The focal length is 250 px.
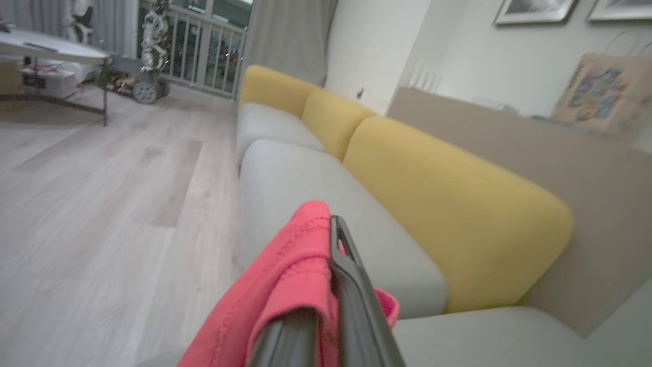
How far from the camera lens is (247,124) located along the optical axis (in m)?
1.830

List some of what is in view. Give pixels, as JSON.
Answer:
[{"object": "red clothing", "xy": [286, 290]}]

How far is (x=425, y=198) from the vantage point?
1014 mm

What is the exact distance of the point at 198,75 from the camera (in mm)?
3444

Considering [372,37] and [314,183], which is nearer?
[314,183]

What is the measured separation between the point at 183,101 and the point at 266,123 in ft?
6.567

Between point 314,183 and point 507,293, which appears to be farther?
point 314,183

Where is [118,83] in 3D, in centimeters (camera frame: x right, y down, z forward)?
(-216.0, -104.7, 260.1)

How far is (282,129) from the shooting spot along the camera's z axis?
1.852 m

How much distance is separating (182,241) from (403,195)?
3.203 feet

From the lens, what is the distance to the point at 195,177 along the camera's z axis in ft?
5.232

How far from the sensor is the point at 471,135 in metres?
1.210

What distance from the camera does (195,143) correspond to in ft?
6.815

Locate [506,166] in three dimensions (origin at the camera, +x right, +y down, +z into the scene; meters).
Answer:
(0.737, -0.070, 1.027)

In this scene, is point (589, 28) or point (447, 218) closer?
point (447, 218)

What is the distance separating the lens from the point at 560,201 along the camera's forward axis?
0.790 m

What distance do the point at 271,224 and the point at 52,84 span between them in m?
2.552

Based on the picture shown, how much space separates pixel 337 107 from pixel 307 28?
1.938 metres
